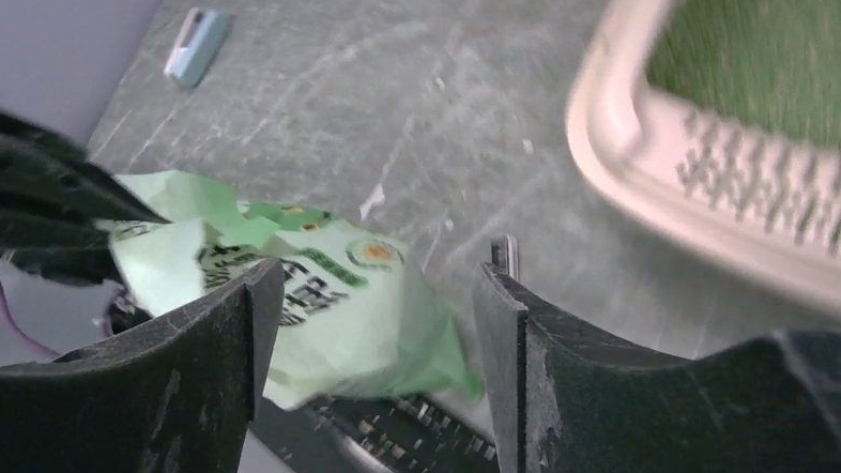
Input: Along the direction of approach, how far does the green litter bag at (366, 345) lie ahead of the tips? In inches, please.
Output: 0.5 in forward.
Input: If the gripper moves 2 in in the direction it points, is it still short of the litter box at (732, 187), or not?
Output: yes
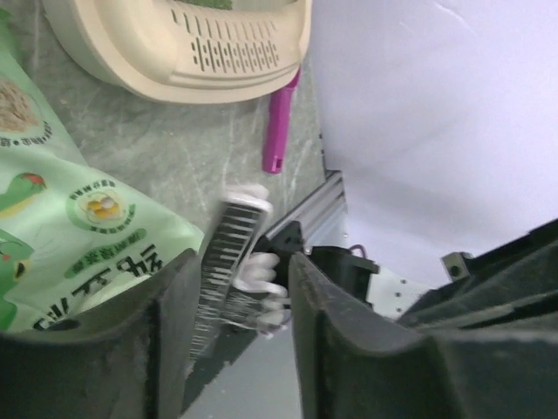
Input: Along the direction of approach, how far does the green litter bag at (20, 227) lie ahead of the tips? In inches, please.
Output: 1.3 in forward.
